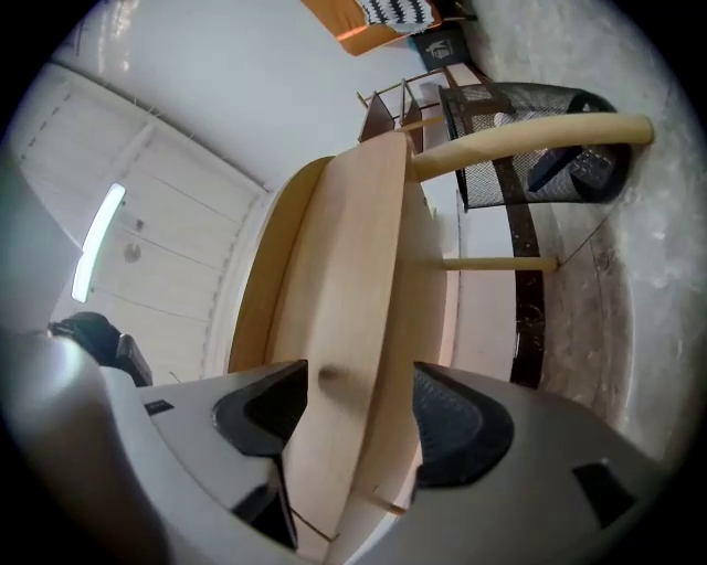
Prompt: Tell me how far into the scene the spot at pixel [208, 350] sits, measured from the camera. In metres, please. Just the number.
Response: 1.60

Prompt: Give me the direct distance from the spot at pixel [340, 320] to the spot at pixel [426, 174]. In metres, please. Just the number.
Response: 0.18

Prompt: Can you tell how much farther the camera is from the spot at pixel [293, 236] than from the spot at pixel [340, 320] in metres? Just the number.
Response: 0.07

